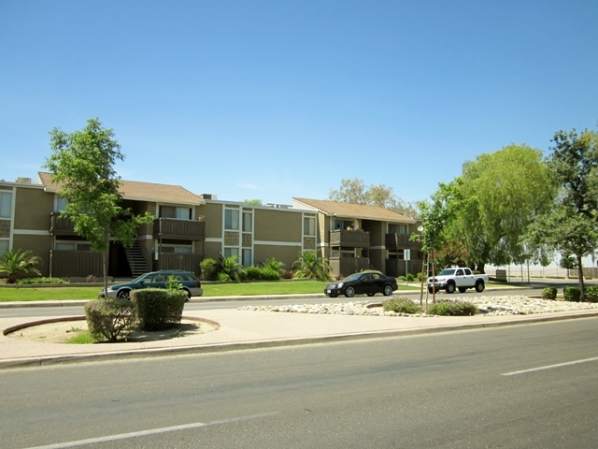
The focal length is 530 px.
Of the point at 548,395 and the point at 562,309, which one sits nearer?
the point at 548,395

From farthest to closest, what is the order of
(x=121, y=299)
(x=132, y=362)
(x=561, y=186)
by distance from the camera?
(x=561, y=186), (x=121, y=299), (x=132, y=362)

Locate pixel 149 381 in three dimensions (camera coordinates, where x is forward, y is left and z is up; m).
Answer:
(8.05, 2.27, -2.37)

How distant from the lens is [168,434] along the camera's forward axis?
18.2 ft

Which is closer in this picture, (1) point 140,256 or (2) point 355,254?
(1) point 140,256

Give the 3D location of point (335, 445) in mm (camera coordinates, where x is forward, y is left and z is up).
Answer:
(5258, -365, -2183)

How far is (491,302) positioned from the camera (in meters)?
22.3

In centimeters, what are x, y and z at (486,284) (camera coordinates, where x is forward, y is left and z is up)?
(4375, -1540, -495)

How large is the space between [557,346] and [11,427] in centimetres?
1060

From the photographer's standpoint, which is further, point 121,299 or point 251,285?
point 251,285

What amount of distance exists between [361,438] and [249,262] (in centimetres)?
3750

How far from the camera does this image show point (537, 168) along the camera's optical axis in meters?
44.7

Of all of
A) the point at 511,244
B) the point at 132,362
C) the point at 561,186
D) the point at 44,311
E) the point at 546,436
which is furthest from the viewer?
the point at 511,244

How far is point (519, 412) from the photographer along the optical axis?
255 inches

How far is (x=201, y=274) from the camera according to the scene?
3809 cm

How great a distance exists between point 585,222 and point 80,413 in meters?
24.4

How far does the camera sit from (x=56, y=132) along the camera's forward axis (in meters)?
15.2

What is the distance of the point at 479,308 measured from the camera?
1945 cm

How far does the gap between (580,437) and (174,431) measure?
14.1 feet

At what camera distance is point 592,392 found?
24.7 feet

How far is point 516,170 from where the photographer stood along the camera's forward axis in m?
44.1

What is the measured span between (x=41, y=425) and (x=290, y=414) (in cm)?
276

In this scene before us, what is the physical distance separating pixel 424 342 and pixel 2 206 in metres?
30.3
